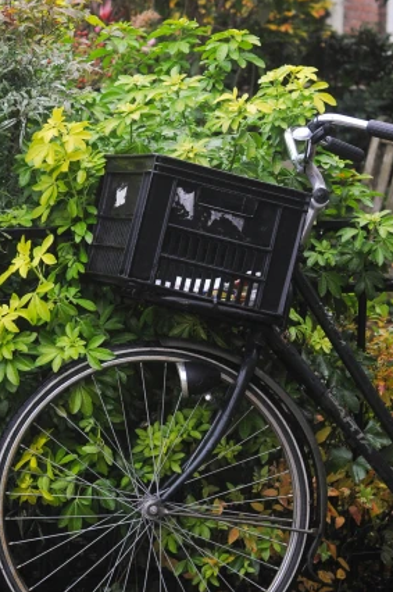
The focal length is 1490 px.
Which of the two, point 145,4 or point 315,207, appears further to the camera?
point 145,4

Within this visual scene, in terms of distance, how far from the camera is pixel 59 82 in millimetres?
3864

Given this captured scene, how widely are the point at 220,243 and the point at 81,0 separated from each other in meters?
1.14

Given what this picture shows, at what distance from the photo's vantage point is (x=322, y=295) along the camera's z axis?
3.97 meters

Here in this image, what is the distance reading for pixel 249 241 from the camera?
137 inches

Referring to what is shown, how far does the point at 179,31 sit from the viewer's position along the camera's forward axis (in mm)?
4276

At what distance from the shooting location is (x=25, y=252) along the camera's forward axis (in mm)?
3631

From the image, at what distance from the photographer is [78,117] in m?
3.95

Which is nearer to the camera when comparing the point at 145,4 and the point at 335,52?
the point at 145,4

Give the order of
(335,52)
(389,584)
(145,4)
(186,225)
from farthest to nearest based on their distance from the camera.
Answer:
(335,52)
(145,4)
(389,584)
(186,225)

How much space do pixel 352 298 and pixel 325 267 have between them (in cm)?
13

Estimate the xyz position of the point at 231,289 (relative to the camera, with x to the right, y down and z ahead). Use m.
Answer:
(0.08, -0.01, 3.50)

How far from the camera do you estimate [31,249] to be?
375 cm

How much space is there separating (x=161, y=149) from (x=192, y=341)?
20.9 inches

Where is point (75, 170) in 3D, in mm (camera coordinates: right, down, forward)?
(-299, -310, 3675)

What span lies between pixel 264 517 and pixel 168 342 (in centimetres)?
52

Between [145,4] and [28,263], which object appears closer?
[28,263]

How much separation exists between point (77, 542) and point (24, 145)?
1.04 metres

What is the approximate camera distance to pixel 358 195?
13.2 feet

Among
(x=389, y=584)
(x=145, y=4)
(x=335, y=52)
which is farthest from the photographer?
(x=335, y=52)

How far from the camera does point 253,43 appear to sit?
4066 mm

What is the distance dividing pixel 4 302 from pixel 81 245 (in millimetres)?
257

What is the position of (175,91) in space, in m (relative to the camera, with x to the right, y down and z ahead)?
(-0.06, -0.55, 3.96)
